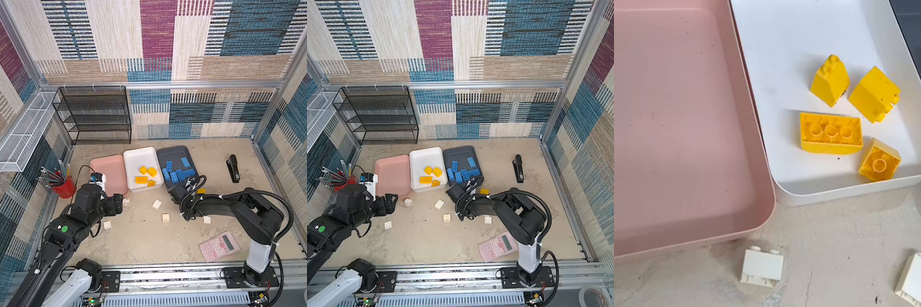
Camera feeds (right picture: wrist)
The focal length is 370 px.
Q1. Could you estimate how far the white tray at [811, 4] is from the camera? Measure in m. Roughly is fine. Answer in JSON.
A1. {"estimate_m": 0.48}

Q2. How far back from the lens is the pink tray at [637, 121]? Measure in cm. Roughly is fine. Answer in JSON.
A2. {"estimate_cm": 37}

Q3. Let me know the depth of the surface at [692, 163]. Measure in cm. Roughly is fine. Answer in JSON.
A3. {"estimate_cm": 36}

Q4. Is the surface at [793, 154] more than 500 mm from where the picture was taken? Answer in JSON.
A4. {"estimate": false}

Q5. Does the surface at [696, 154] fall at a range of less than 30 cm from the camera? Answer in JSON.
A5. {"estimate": false}

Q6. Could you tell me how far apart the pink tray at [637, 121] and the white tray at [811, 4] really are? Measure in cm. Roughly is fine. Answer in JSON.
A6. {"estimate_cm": 25}

